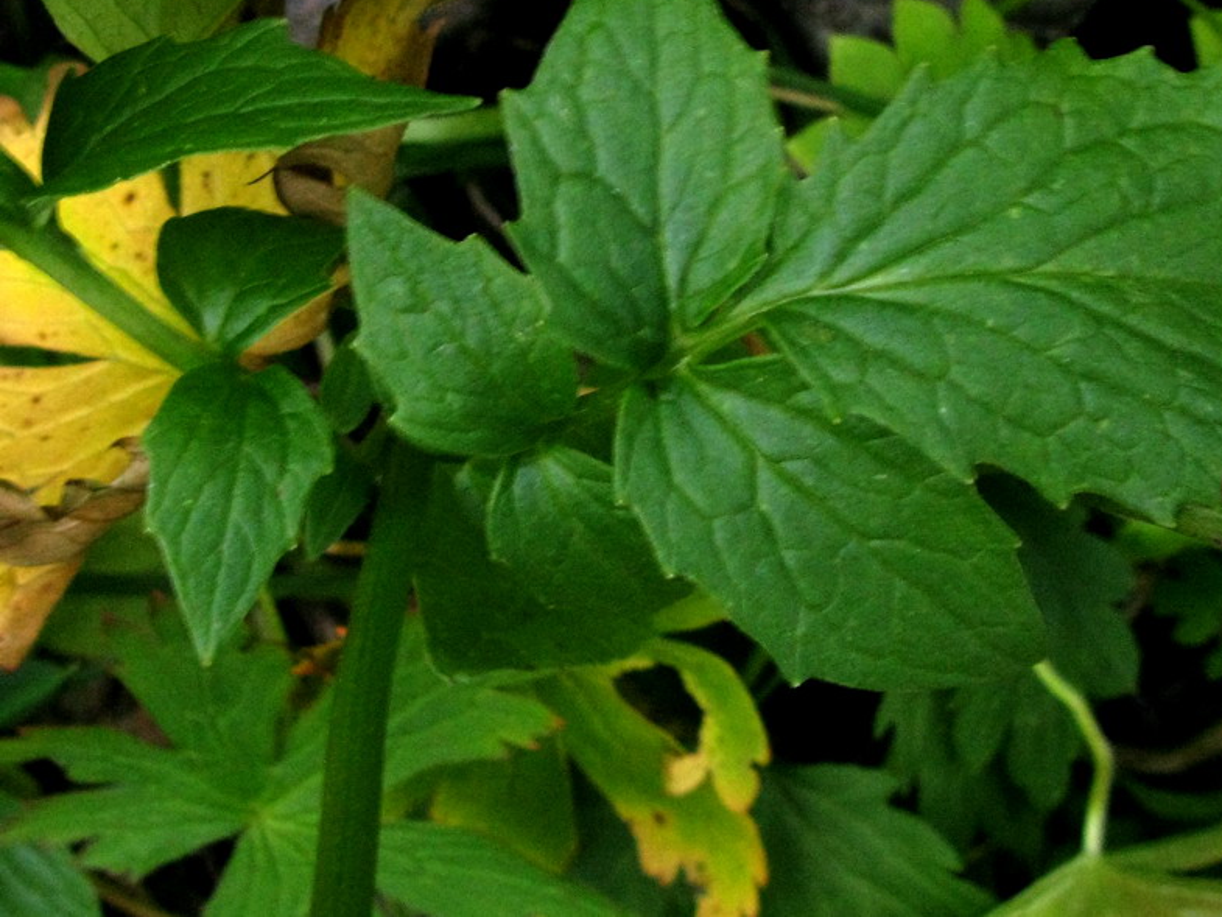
**depth check: the green plant stalk at (1096,751) vs the small green leaflet at (643,156), which is farther**
green plant stalk

**Checking: how far is the large serrated leaf at (1062,276) from my camera right now, in mm? Just the number.**
193

